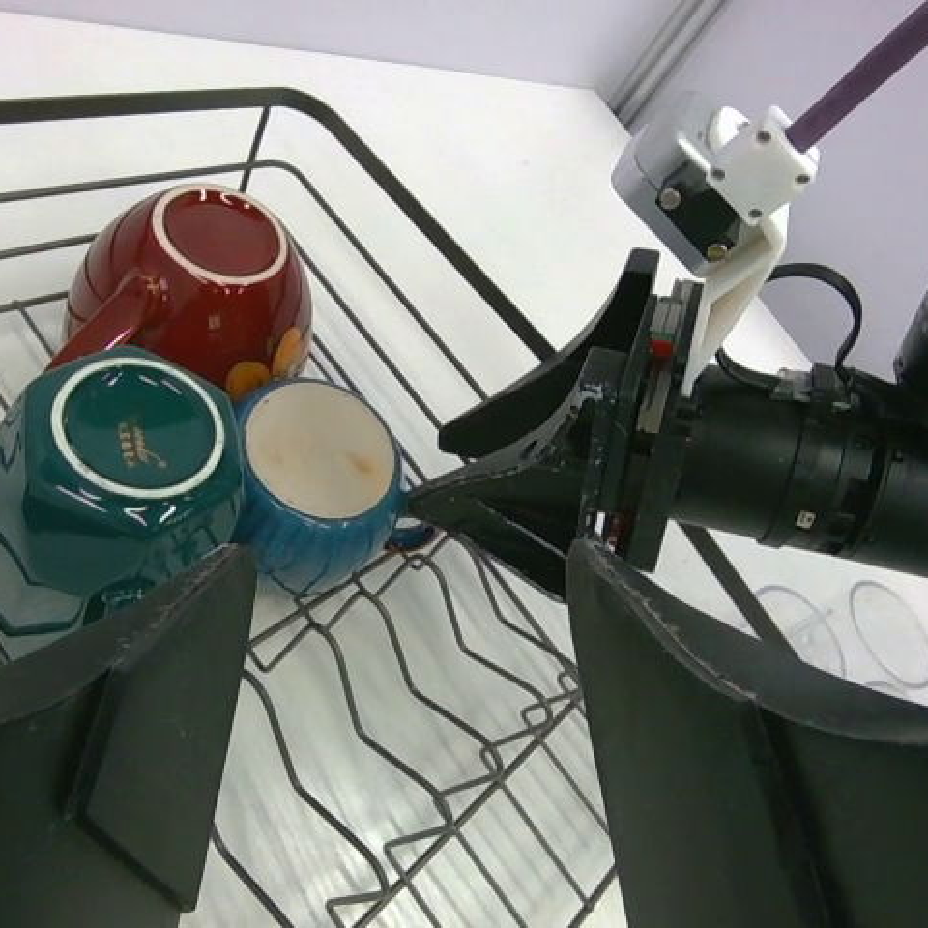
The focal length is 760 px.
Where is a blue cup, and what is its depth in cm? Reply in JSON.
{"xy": [325, 493], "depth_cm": 28.7}
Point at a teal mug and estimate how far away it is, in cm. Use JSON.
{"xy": [111, 472], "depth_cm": 20.0}
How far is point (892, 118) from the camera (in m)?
0.672
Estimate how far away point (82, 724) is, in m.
0.075
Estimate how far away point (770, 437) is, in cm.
23.7
